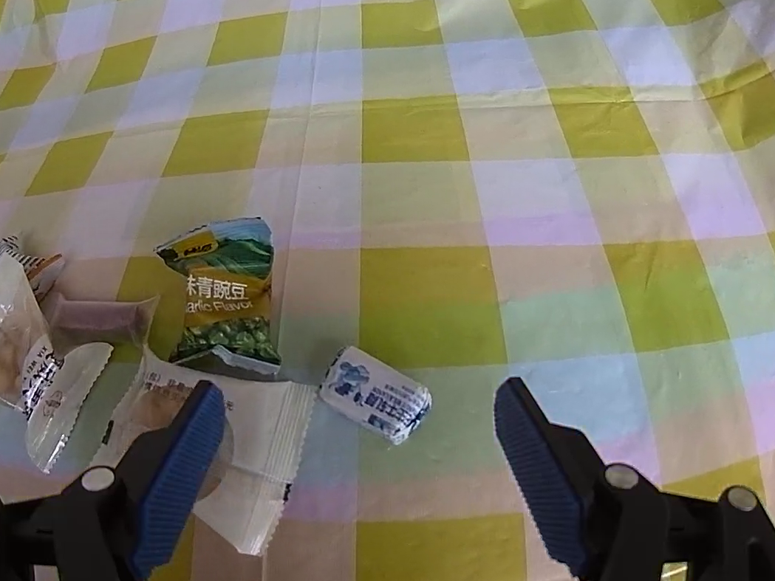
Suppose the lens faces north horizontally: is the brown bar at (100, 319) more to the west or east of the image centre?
West.
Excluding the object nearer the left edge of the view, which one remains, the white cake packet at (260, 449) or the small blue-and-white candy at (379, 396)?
The small blue-and-white candy.
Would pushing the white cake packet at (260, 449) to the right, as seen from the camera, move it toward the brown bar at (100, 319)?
No.
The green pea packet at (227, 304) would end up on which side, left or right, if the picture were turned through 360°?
Left.
